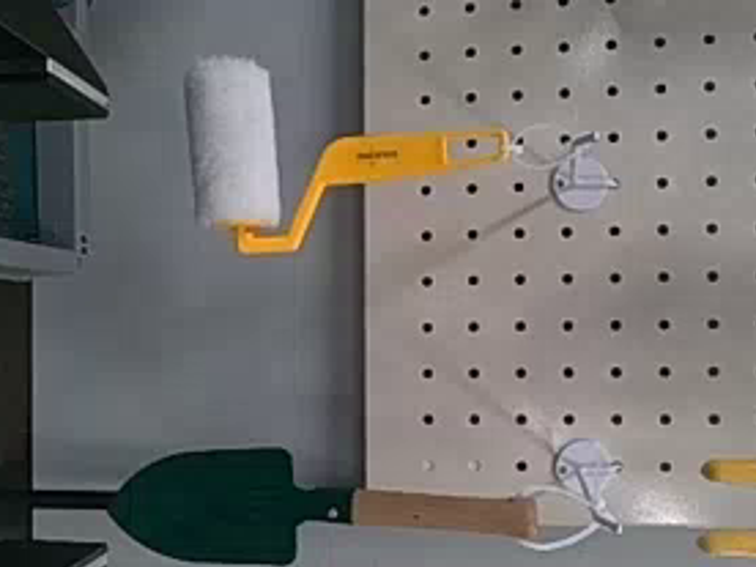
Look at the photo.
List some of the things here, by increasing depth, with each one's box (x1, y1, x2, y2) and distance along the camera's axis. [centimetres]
1. yellow paint roller: [186, 58, 509, 255], 27.6 cm
2. green garden trowel: [33, 449, 537, 564], 29.5 cm

